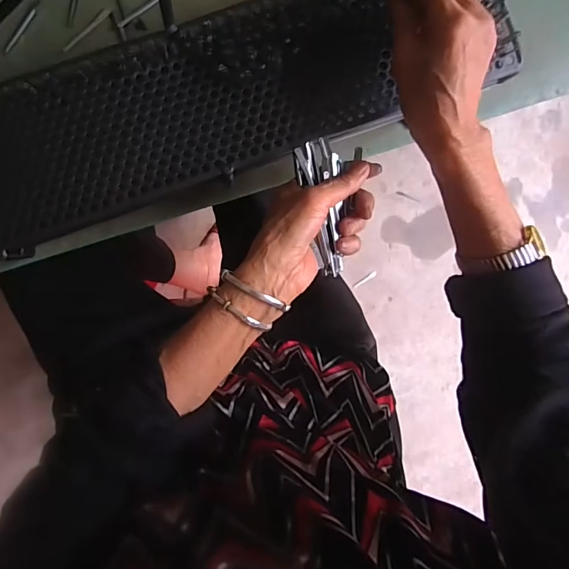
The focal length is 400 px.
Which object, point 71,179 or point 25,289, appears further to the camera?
point 25,289

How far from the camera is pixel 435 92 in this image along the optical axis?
0.300 meters

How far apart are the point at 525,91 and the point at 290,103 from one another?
307mm

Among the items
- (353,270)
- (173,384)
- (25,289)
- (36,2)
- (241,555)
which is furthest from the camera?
(353,270)

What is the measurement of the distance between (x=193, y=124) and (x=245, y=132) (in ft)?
0.160

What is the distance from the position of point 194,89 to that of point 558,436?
37.5 centimetres

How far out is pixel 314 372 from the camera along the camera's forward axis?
1.378 ft

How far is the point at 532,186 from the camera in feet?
3.812

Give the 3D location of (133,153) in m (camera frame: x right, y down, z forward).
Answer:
(-0.139, -0.120, 0.338)

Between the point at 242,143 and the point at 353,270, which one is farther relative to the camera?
the point at 353,270

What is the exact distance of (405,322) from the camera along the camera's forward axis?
1.134 m

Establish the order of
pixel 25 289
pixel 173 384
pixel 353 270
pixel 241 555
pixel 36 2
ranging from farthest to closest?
pixel 353 270 > pixel 25 289 > pixel 36 2 > pixel 173 384 > pixel 241 555

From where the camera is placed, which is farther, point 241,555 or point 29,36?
point 29,36

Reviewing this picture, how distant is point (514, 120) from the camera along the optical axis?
3.740 ft

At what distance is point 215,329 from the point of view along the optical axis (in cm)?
30.5

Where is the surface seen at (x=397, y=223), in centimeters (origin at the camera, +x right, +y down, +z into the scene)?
(29.2, -17.3, 110.2)

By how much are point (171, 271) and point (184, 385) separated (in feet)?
1.461

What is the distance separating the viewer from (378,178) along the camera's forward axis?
1.080 metres

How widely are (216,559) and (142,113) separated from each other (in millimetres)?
335

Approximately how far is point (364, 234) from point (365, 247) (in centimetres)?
3.7

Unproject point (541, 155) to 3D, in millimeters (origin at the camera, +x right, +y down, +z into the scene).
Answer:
(689, -362, 1147)

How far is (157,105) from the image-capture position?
337 millimetres

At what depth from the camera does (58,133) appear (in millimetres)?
328
